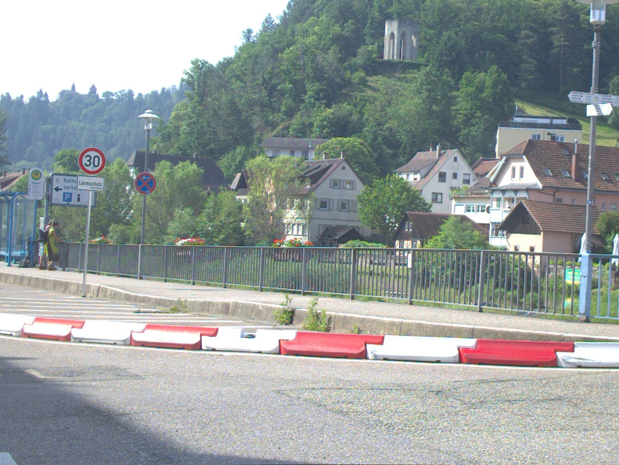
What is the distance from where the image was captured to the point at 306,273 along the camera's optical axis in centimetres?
2530

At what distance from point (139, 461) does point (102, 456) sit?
1.13ft

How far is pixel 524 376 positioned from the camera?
501 inches

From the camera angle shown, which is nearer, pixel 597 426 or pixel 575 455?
pixel 575 455

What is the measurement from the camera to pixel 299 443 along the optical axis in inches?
333

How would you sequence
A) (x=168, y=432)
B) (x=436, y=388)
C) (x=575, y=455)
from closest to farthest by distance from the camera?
(x=575, y=455), (x=168, y=432), (x=436, y=388)

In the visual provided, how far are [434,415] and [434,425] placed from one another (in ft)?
1.52

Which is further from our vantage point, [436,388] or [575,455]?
[436,388]

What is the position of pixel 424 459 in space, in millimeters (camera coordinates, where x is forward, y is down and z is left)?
(7962, 1353, -693)

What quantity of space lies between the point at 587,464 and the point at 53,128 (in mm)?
21899

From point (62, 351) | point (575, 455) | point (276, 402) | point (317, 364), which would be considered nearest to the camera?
point (575, 455)

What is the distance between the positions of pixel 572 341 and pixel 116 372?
5.39 m

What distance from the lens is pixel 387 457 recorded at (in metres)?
8.00

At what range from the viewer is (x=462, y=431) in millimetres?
8971

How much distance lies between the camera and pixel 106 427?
913 cm

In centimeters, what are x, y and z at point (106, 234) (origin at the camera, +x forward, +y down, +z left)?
(3924, 7, 599)

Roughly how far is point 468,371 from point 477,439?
4.46 m

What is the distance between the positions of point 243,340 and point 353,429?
5.83m

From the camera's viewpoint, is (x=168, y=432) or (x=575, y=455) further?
(x=168, y=432)

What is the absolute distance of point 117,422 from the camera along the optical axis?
9292mm

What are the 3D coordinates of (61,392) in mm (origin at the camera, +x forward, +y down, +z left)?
(10790, 1290, 2014)

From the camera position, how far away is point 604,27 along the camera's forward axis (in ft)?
55.2

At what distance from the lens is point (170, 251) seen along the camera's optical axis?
33.2m
